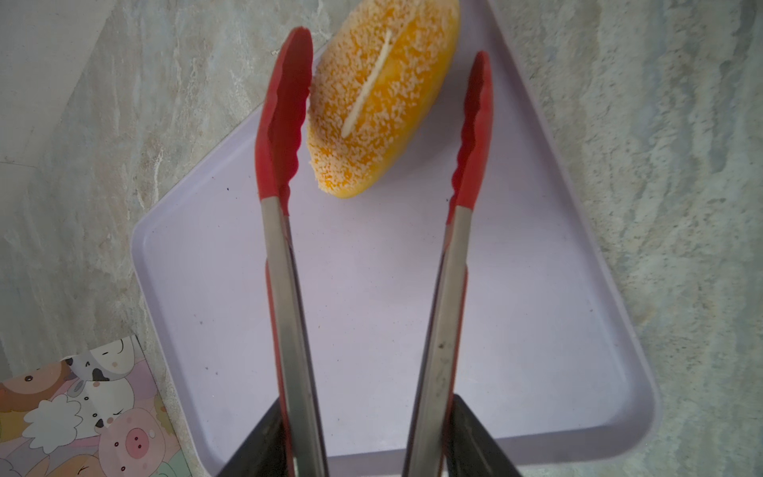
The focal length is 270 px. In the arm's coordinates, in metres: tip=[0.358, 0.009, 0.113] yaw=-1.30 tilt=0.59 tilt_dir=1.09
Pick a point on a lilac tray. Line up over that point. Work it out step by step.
Lilac tray: at (554, 380)
Going straight down, the gripper lands at: (364, 411)
Error right in the picture ≈ 0.073 m
Error up in the picture ≈ -0.019 m (measured parallel to the ground, though from here the point appears above the landing spot)
Picture right, in the arm's axes = (cos(yaw), sin(yaw)) = (cos(-1.30), sin(-1.30)) = (0.267, -0.964)
Picture up, in the arm's axes = (-sin(yaw), cos(yaw)) = (0.964, 0.267)
Move = error right × picture right + error up × picture up = 0.073 × (0.267, -0.964) + (-0.019) × (0.964, 0.267) = (0.001, -0.075) m
New position = tip + move = (0.358, 0.009) + (0.001, -0.075) = (0.359, -0.066) m
Distance to move = √(0.001² + (-0.075)²) = 0.075 m
Lined up before the move (within 0.02 m)? 0.075 ≥ 0.02, so no
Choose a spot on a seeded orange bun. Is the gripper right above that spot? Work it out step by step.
Seeded orange bun: at (385, 60)
Going straight down, the gripper lands at: (364, 411)
Error right in the picture ≈ -0.004 m
Error up in the picture ≈ 0.125 m
Picture right, in the arm's axes = (cos(yaw), sin(yaw)) = (cos(-1.30), sin(-1.30)) = (0.267, -0.964)
Picture up, in the arm's axes = (-sin(yaw), cos(yaw)) = (0.964, 0.267)
Move = error right × picture right + error up × picture up = -0.004 × (0.267, -0.964) + 0.125 × (0.964, 0.267) = (0.119, 0.037) m
New position = tip + move = (0.358, 0.009) + (0.119, 0.037) = (0.477, 0.046) m
Distance to move = √(0.119² + 0.037²) = 0.125 m
Lined up (within 0.02 m)? 0.125 ≥ 0.02, so no
